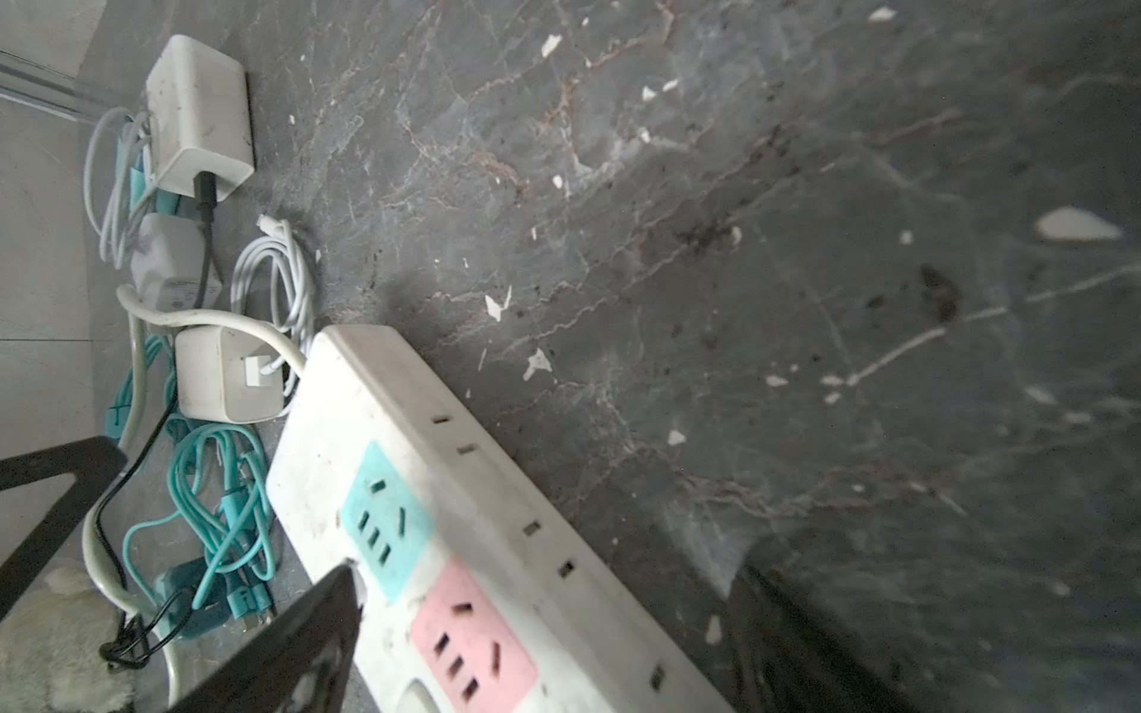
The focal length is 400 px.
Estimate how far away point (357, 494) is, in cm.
12.6
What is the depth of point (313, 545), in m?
0.140
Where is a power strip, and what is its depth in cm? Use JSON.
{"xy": [501, 622], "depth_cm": 9.7}
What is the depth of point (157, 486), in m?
0.312
